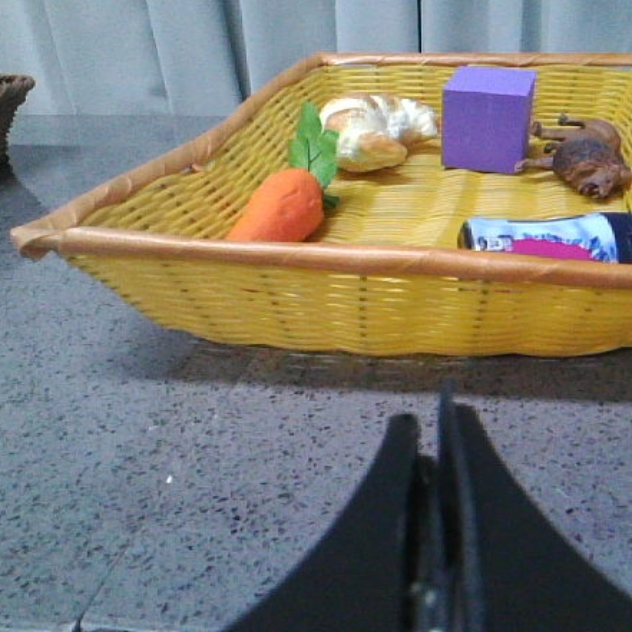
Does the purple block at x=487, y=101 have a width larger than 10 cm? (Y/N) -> N.
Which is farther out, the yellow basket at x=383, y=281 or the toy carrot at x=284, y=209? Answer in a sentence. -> Measured from the camera, the farther of the yellow basket at x=383, y=281 and the toy carrot at x=284, y=209 is the toy carrot.
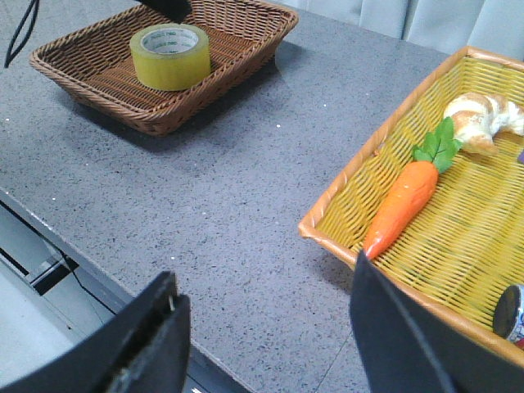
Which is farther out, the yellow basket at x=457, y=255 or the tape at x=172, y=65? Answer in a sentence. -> Measured from the camera, the farther of the yellow basket at x=457, y=255 and the tape at x=172, y=65 is the tape.
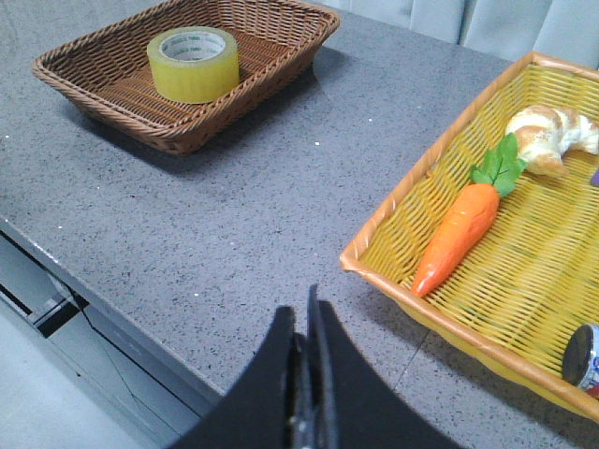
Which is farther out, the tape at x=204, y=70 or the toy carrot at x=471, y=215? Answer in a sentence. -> Measured from the camera, the farther of the tape at x=204, y=70 and the toy carrot at x=471, y=215 is the tape.
